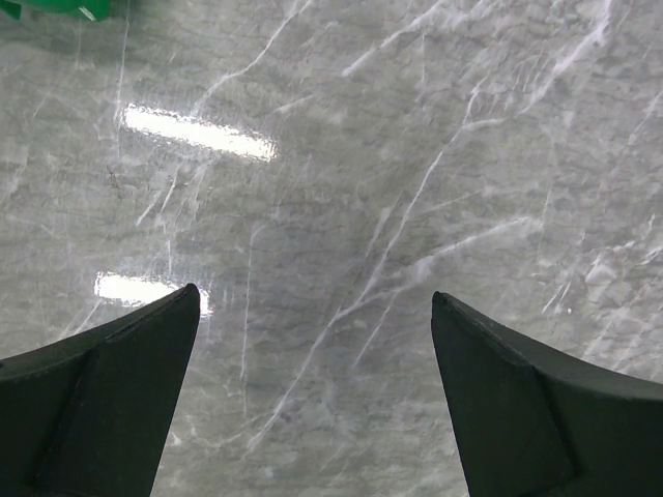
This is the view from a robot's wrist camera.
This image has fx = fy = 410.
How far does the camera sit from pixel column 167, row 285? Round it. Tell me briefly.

Looking through the camera, pixel column 167, row 285 is about 0.24 m away.

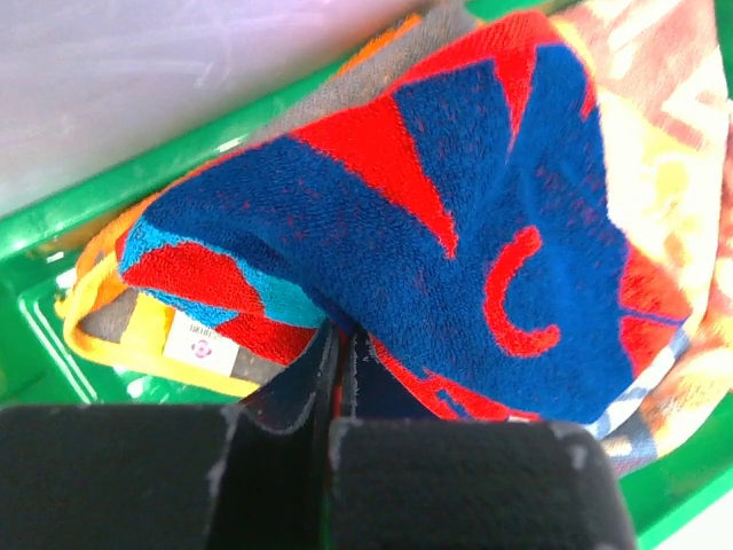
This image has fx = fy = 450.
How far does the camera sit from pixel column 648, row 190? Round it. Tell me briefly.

Looking through the camera, pixel column 648, row 190 is about 0.22 m away.

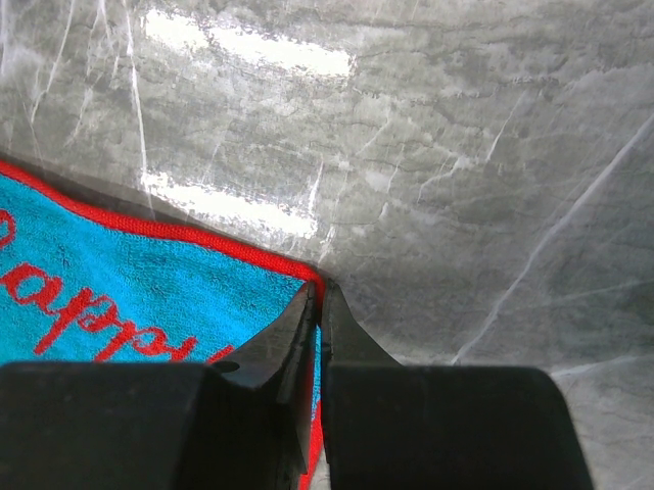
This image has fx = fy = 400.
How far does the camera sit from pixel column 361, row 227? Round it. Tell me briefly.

Looking through the camera, pixel column 361, row 227 is about 0.14 m away.

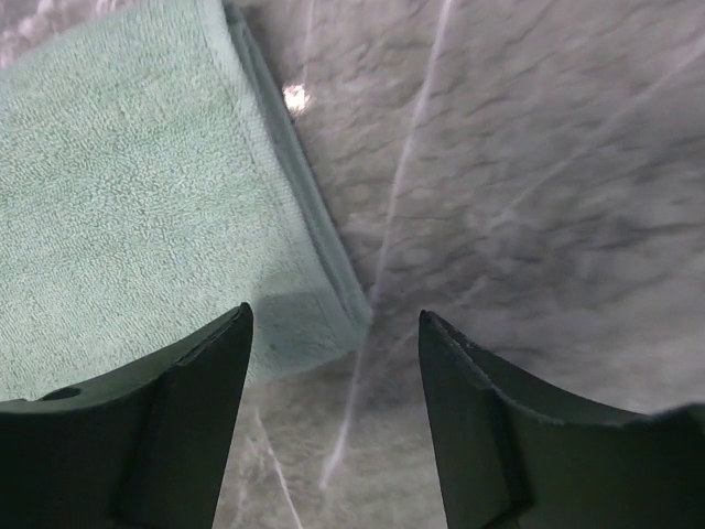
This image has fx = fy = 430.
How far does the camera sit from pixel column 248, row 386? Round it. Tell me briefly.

Looking through the camera, pixel column 248, row 386 is about 0.17 m away.

